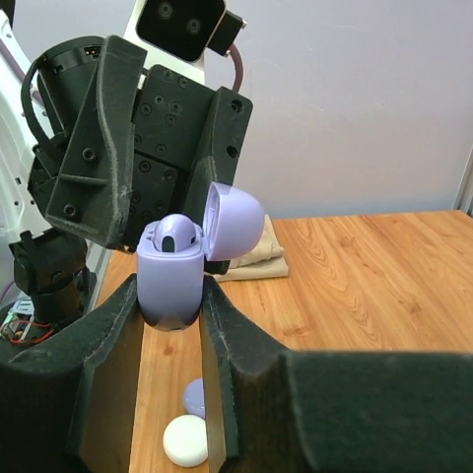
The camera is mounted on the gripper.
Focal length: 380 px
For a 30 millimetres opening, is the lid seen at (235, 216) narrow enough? Yes
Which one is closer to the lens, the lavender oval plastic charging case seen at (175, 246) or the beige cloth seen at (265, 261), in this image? lavender oval plastic charging case
